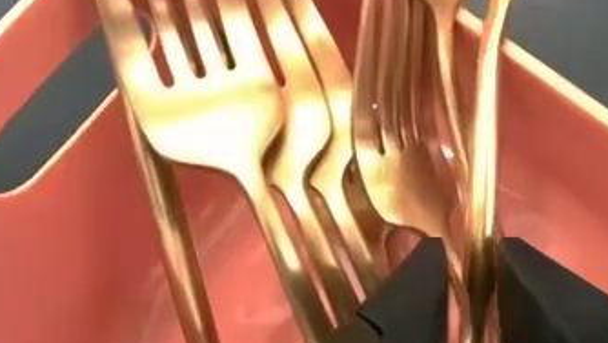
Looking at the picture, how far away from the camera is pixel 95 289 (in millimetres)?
164

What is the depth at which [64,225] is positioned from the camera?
15.0cm

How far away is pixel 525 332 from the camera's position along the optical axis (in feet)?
0.264

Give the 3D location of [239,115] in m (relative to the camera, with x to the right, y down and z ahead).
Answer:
(-0.012, -0.011, 0.118)

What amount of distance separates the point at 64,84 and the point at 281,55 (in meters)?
0.116

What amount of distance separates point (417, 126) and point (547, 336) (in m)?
0.054

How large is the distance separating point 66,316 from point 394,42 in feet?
0.351

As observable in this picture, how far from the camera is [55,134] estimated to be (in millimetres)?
204

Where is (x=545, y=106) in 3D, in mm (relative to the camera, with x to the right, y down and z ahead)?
(48, -13, 111)

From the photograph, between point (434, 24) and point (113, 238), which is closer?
point (434, 24)

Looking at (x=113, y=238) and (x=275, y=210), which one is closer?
(x=275, y=210)

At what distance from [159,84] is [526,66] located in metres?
0.070

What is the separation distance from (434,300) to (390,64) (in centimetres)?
5.4

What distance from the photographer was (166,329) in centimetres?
17.7

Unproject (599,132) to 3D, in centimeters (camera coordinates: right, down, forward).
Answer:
(5.5, -0.7, 10.3)

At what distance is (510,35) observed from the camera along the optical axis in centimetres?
16.8

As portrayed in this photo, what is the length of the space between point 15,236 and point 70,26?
4.8cm

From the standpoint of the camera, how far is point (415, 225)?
0.371ft

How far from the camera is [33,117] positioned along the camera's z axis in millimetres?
208

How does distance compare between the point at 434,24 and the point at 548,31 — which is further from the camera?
the point at 548,31

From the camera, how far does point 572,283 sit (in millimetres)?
78
